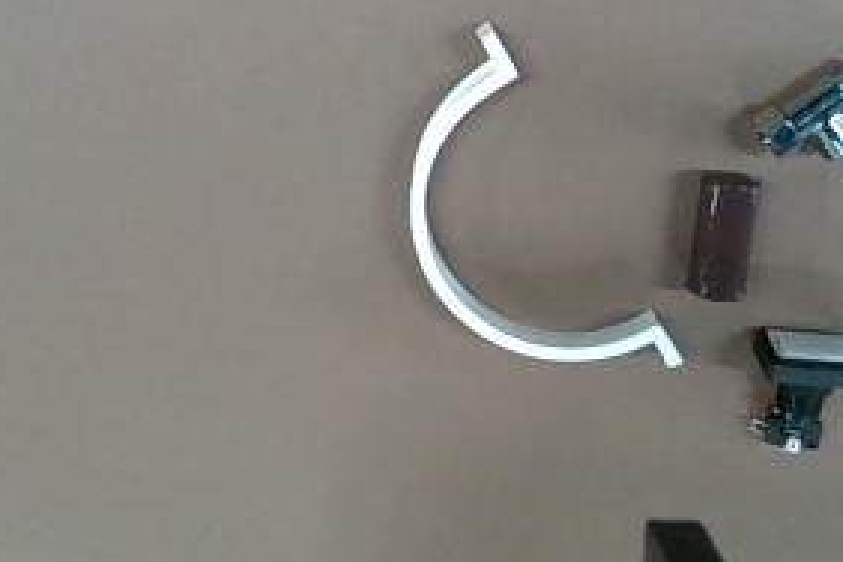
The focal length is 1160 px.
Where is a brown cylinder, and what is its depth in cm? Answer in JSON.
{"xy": [727, 195], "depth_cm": 57.1}
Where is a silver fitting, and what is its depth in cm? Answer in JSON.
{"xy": [805, 118], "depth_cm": 56.5}
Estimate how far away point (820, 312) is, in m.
0.608
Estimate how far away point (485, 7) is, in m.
0.581
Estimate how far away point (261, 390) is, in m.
0.634
